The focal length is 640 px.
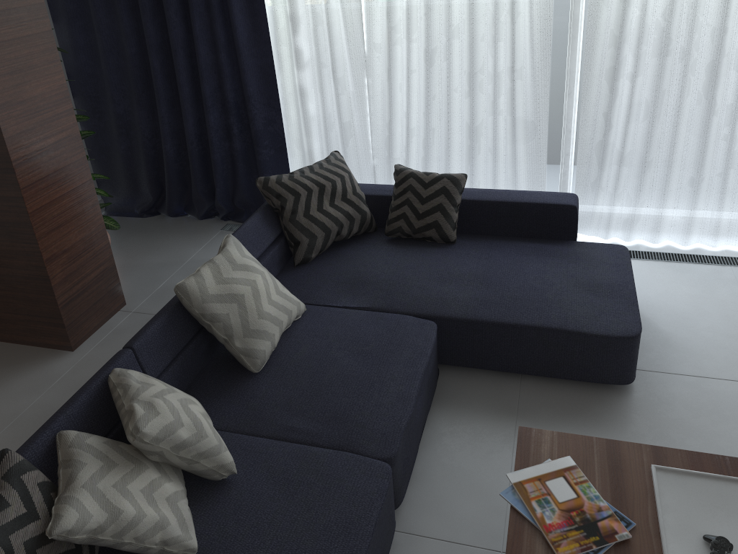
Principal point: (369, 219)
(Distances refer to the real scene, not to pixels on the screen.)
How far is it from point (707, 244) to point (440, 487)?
2.44 m

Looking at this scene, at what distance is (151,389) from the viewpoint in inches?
79.6

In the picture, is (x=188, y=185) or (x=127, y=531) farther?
(x=188, y=185)

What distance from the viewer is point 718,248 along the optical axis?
3.80m

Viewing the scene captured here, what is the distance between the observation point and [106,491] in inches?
67.2

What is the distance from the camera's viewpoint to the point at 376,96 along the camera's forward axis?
13.3 feet

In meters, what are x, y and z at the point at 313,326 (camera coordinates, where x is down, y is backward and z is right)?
(0.46, -2.78, -0.24)

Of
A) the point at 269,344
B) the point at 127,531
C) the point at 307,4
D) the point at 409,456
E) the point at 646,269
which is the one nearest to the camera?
the point at 127,531

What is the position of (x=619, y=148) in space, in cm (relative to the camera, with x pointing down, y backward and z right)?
(-41, -371, 146)

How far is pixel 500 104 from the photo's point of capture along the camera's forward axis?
3.85 meters

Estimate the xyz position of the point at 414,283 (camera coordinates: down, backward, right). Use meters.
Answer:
(0.30, -3.02, 0.22)

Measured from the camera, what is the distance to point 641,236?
3922 mm

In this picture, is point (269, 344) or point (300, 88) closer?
point (269, 344)

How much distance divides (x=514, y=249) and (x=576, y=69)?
1213 millimetres

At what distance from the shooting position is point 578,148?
3.77m

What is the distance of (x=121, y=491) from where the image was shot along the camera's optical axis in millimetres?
1730

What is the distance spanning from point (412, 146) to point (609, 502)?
2663 mm

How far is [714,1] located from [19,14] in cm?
338

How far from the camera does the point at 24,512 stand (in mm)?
1598

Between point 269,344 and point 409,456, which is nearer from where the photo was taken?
point 409,456

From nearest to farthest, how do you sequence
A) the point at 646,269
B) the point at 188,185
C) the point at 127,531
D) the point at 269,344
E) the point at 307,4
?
the point at 127,531 → the point at 269,344 → the point at 646,269 → the point at 307,4 → the point at 188,185

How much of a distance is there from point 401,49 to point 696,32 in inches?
64.0

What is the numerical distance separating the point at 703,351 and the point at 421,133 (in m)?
2.03
